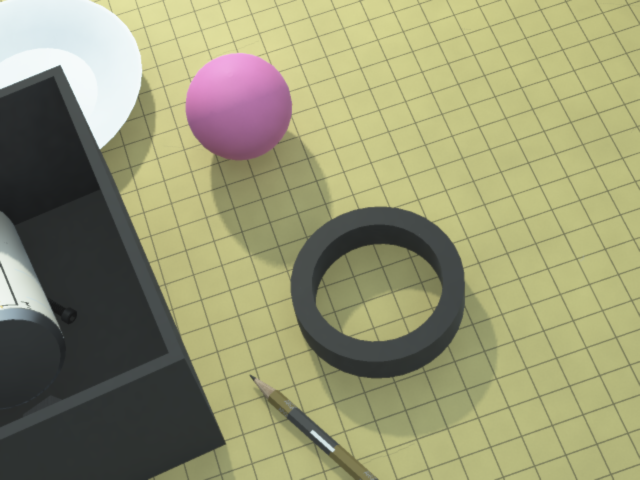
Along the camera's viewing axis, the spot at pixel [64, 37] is 84.1 cm out.
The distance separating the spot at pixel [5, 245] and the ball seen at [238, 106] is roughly 15.9 cm.
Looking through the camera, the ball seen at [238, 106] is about 73.3 cm away.
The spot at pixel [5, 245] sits 69.0 cm from the camera.
